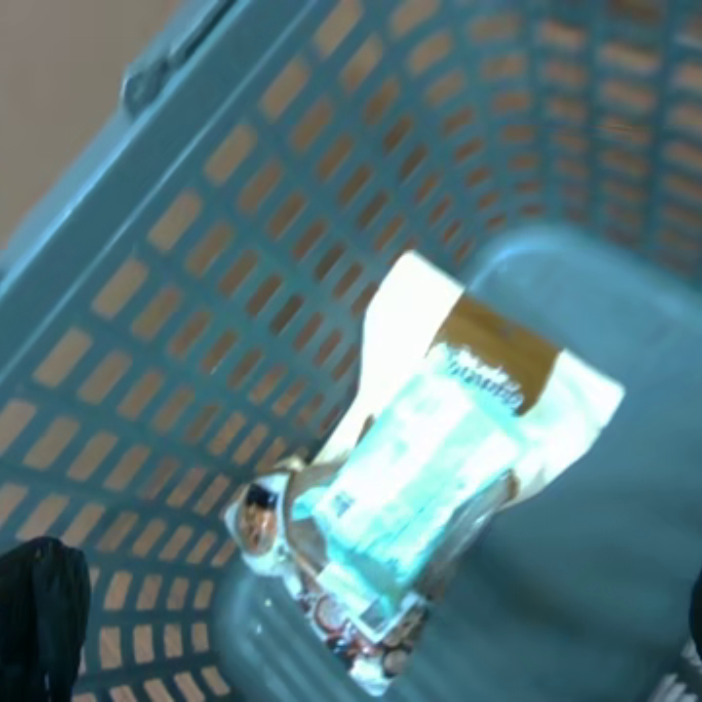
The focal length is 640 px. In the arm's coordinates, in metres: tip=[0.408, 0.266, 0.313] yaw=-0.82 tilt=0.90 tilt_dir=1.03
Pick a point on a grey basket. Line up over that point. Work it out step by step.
Grey basket: pixel (697, 176)
Going straight down, the gripper lands at: (550, 609)
Gap right in the picture ≈ 0.093 m
Gap up in the picture ≈ 0.186 m
Picture right, in the arm's axes = (cos(yaw), sin(yaw)) = (cos(-0.82), sin(-0.82)) = (0.682, -0.731)
Picture up, in the arm's axes = (-sin(yaw), cos(yaw)) = (0.731, 0.682)
Move = gap right × picture right + gap up × picture up = 0.093 × (0.682, -0.731) + 0.186 × (0.731, 0.682) = (0.199, 0.059) m
Goal = tip + move = (0.408, 0.266) + (0.199, 0.059) = (0.607, 0.325) m
Length of the move = √(0.199² + 0.059²) = 0.208 m
Lined up to begin with (within 0.02 m)? 0.208 ≥ 0.02, so no
